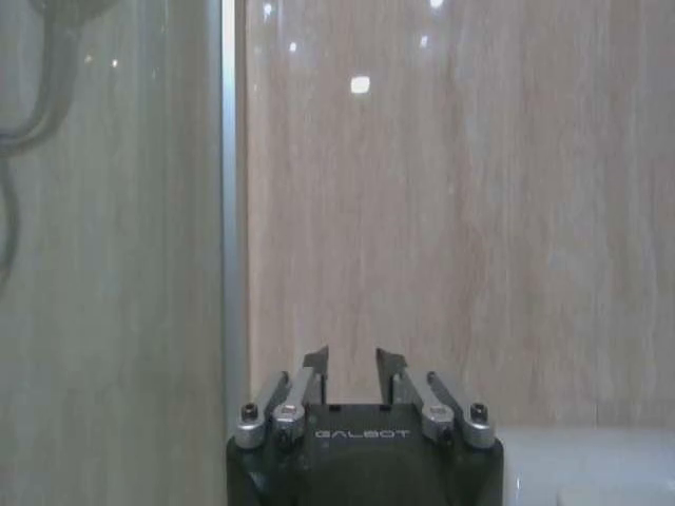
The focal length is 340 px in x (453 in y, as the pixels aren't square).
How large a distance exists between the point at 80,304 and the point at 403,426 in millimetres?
680

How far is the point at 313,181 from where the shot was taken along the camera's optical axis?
0.585 metres

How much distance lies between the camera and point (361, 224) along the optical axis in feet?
1.888

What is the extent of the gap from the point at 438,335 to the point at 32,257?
760 mm

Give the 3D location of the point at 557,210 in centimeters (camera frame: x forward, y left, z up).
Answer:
(54.8, -35.0, 6.2)

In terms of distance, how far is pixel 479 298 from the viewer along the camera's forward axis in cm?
55.6

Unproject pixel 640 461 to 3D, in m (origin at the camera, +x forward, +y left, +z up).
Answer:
(0.377, -0.335, -0.168)

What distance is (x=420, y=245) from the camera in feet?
1.856

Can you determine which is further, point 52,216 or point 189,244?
point 52,216

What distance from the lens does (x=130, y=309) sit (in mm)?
571

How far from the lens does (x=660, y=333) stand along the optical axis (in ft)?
1.746

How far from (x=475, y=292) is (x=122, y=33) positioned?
703 mm

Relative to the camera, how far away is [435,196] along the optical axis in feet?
1.853

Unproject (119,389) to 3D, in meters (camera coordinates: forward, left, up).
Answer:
(0.556, 0.368, -0.160)

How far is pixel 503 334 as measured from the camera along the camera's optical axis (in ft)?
1.811

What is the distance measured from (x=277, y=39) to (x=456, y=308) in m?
0.465

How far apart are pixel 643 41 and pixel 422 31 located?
350 mm

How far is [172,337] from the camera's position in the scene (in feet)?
1.820

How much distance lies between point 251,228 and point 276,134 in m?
0.131
